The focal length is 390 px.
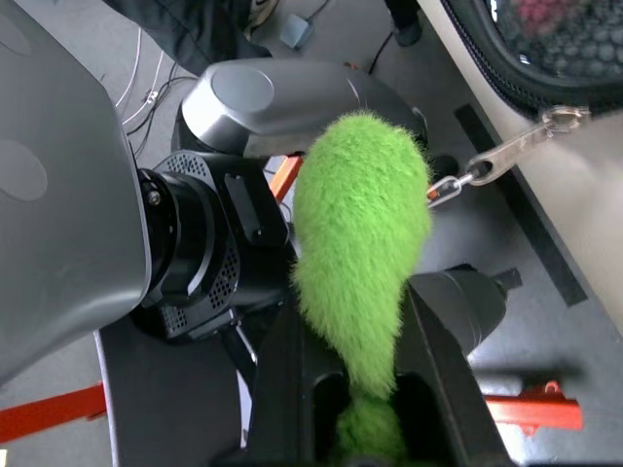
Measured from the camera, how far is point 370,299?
0.063 m

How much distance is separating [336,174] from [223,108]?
214mm

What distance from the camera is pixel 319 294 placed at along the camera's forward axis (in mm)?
65

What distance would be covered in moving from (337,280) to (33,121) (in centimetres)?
10.7

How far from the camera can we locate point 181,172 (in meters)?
0.200

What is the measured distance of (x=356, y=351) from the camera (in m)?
0.062

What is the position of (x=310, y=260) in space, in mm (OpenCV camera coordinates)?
(1, 5, 67)

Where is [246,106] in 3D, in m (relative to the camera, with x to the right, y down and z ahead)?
(-0.042, -0.088, 0.267)

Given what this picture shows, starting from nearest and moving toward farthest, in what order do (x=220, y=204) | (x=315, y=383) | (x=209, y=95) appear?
(x=315, y=383), (x=220, y=204), (x=209, y=95)

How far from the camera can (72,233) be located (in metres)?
0.116

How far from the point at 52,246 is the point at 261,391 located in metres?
0.087

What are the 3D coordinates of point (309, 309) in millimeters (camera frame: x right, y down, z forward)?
(0, 13, 67)

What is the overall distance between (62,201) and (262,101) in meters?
0.187

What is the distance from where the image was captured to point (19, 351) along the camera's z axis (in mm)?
109

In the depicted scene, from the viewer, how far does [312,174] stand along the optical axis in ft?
0.225

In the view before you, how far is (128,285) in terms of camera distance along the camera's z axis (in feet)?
0.422

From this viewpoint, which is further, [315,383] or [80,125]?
[80,125]

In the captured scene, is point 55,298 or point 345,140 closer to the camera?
point 345,140

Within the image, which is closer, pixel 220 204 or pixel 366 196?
pixel 366 196

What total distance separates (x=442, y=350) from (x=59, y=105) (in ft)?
0.432

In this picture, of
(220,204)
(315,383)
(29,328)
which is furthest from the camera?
(220,204)

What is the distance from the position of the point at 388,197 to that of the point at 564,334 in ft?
3.443

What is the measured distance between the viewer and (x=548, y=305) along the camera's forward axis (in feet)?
3.032
